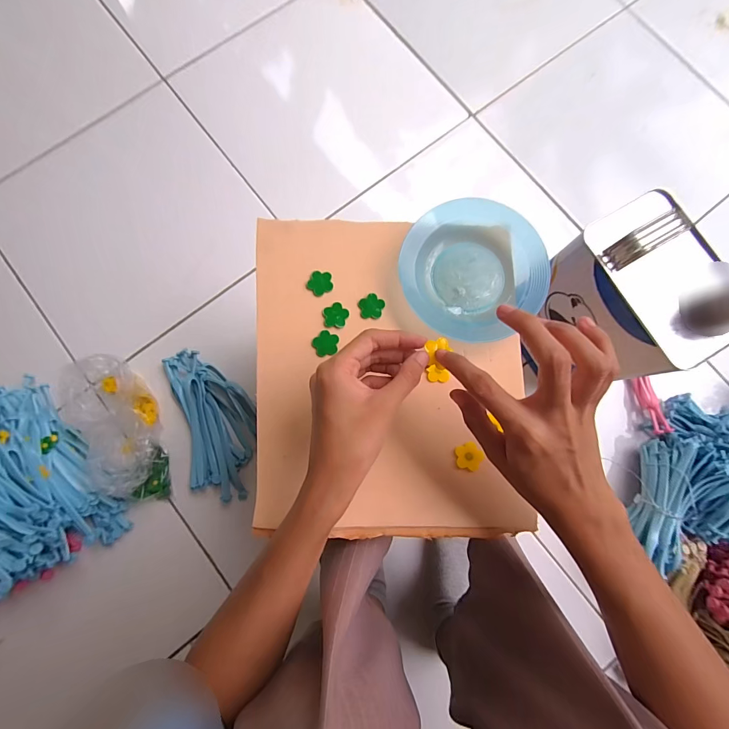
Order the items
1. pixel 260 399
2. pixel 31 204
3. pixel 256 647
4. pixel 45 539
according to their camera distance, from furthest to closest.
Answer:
1. pixel 31 204
2. pixel 45 539
3. pixel 260 399
4. pixel 256 647

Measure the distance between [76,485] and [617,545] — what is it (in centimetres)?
61.5

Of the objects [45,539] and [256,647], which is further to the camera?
[45,539]

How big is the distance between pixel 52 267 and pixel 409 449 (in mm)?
681

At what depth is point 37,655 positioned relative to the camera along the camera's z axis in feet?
1.674

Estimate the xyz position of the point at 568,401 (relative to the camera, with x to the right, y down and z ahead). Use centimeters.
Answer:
(12.2, 2.2, 21.2)

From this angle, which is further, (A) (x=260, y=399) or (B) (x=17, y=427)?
(B) (x=17, y=427)

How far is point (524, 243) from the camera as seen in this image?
321 millimetres

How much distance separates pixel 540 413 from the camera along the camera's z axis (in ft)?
0.717

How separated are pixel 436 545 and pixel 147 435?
43.6cm

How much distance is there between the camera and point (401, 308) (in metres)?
0.326

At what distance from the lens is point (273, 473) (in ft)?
1.005

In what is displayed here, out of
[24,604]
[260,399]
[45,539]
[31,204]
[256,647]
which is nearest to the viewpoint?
[256,647]

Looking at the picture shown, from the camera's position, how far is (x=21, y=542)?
0.405 metres

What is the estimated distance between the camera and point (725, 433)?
0.487m

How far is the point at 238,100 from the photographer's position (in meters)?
0.678

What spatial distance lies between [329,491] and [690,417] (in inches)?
22.77

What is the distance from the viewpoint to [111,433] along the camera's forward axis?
1.667 feet

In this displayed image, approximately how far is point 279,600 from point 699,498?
55.6 cm

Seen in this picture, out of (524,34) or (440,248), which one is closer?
(440,248)

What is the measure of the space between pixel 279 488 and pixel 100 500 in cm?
36.3

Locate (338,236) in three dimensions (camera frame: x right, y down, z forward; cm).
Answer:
(-2.4, -12.0, 33.2)

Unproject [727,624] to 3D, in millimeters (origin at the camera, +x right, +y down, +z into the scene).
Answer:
(455, 326, 444)
